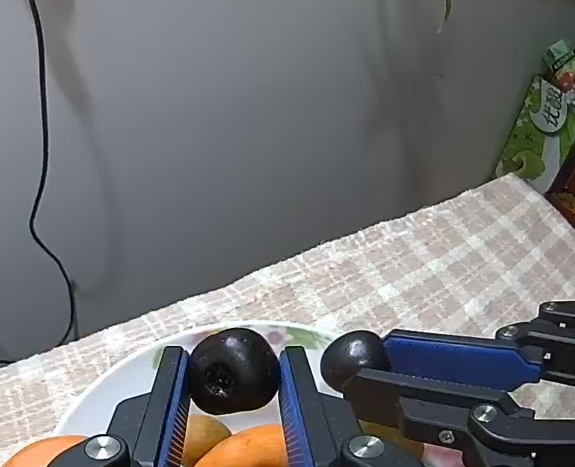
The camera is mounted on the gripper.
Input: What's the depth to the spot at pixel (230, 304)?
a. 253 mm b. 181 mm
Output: a
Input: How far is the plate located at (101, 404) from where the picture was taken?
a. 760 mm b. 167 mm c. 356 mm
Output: b
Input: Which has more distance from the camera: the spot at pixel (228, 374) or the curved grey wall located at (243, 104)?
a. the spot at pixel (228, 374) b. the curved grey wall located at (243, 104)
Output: b
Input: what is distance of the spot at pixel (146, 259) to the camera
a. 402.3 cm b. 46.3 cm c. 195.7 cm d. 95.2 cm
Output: b
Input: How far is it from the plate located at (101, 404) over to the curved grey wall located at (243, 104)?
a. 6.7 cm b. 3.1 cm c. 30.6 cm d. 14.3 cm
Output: c
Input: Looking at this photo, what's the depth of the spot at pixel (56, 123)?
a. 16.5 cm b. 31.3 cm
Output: b
